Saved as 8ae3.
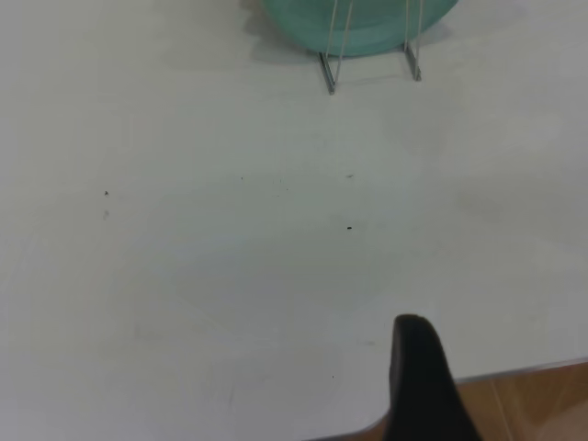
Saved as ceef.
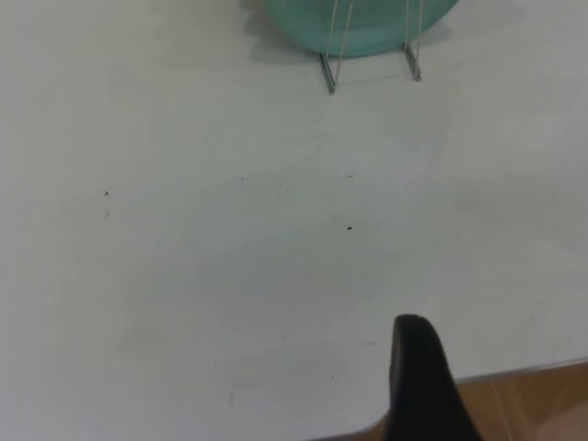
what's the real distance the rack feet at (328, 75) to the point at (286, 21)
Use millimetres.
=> approx. 65 mm
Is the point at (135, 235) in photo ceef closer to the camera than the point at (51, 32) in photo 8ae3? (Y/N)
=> Y
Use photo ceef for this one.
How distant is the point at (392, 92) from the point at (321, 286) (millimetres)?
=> approx. 209 mm
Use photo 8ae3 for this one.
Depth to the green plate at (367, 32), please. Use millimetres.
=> approx. 548 mm
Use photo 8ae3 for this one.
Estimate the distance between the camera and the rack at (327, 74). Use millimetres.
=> approx. 545 mm
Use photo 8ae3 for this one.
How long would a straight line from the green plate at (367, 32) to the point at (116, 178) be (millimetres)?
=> approx. 274 mm
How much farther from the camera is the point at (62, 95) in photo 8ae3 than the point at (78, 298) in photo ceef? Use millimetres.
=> 93 mm
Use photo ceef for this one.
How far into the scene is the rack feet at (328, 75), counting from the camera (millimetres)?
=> approx. 544 mm
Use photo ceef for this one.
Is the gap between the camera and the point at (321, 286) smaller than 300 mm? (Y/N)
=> N
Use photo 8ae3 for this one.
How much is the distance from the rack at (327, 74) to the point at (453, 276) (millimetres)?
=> approx. 232 mm
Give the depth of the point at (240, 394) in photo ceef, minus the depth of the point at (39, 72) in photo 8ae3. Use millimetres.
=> -145 mm
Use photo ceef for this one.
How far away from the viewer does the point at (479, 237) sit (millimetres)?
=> approx. 464 mm
